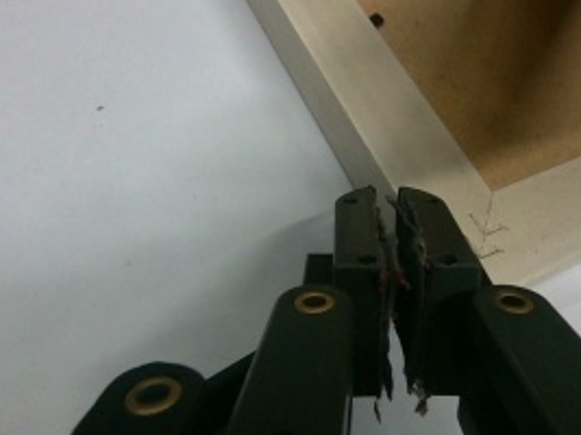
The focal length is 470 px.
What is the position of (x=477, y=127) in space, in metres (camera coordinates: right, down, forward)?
(0.056, -0.027, 0.137)

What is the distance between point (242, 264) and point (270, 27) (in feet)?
0.259

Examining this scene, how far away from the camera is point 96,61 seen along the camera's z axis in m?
0.149

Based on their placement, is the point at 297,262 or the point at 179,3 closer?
the point at 297,262

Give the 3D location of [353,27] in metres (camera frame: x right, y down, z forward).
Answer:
(0.018, -0.054, 0.132)

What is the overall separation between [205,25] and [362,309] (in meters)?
0.121

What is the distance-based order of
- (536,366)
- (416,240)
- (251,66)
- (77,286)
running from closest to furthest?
(536,366), (416,240), (77,286), (251,66)

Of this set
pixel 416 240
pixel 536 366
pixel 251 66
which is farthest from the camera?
pixel 251 66

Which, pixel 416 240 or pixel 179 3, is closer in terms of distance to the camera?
pixel 416 240

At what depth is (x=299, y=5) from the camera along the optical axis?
0.437 feet

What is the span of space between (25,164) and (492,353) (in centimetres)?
12.6

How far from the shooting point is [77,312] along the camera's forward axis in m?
0.113

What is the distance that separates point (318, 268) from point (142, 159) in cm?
7.0

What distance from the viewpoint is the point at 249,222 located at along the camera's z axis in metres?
0.126

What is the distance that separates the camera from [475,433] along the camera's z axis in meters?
0.067

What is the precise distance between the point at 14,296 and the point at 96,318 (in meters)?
0.019

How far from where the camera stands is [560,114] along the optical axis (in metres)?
0.142

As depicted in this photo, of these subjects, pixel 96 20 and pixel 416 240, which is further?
pixel 96 20

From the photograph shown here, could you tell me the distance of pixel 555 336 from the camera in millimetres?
59

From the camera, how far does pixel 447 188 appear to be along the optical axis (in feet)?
0.363

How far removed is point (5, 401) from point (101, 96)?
84 mm

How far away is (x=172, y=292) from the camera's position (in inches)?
4.56

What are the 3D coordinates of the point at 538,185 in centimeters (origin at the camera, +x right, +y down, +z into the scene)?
(6.3, -0.8, 11.4)
